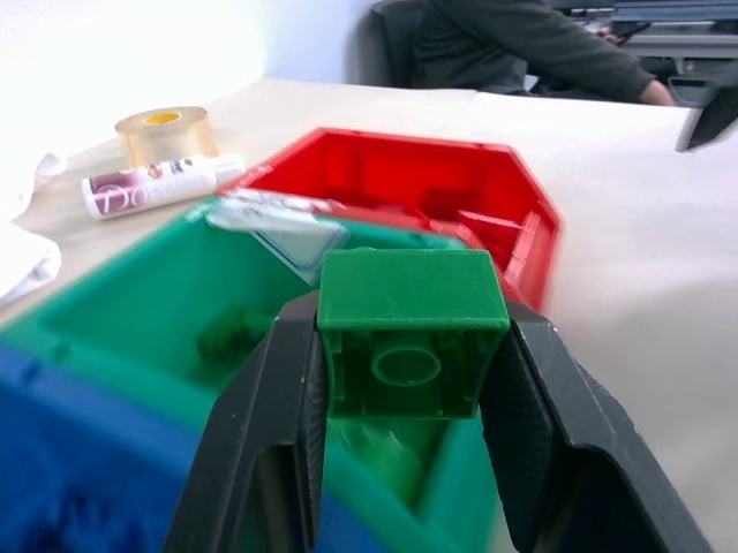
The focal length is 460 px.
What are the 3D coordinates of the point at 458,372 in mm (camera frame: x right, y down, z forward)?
(17, 18, 84)

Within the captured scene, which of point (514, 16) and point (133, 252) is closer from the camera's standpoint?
point (133, 252)

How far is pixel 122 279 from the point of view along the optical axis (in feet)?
0.64

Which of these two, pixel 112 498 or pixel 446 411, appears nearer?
pixel 446 411

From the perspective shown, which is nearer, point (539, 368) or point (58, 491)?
point (539, 368)

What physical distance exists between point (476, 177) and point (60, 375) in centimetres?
25.5

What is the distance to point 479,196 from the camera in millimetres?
308

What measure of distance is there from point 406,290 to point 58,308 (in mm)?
154

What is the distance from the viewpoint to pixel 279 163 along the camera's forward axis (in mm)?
308

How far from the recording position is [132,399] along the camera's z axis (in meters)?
0.14

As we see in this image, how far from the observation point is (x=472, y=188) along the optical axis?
30.9cm

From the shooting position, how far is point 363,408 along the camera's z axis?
0.09 metres

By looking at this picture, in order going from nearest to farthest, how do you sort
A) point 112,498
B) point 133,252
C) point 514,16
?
point 112,498 < point 133,252 < point 514,16

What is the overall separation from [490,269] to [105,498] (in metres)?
0.16

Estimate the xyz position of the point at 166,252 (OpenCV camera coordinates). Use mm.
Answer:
(-95, -12, 214)

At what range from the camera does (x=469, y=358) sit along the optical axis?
81 millimetres

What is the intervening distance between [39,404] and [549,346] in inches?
6.02

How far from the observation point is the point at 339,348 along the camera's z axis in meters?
0.08

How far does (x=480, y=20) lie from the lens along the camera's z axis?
0.97 meters

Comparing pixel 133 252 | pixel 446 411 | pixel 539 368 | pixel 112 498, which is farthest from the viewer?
pixel 133 252

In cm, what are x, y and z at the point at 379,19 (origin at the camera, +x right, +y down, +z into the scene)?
(2.5, -56.9, 98.9)

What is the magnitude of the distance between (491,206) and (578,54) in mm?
834

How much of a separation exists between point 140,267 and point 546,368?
0.618ft
